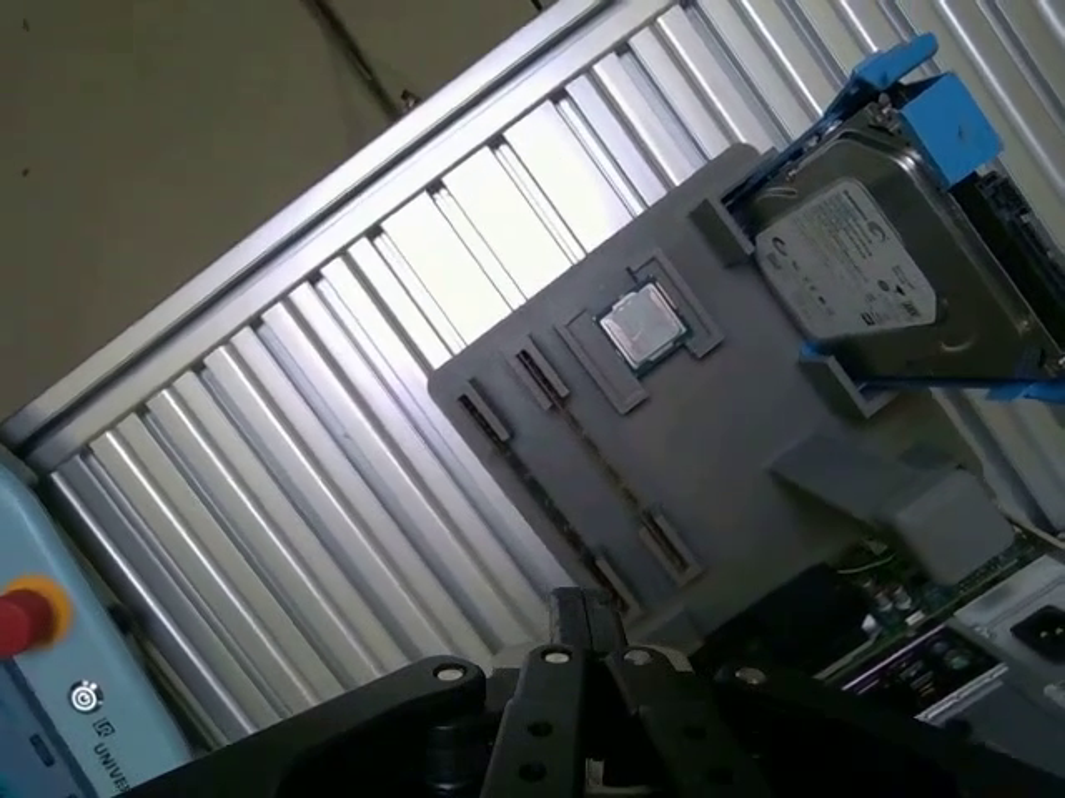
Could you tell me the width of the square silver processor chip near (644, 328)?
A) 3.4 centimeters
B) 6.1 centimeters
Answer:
A) 3.4 centimeters
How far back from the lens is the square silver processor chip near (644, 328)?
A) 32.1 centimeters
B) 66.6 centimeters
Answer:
A) 32.1 centimeters
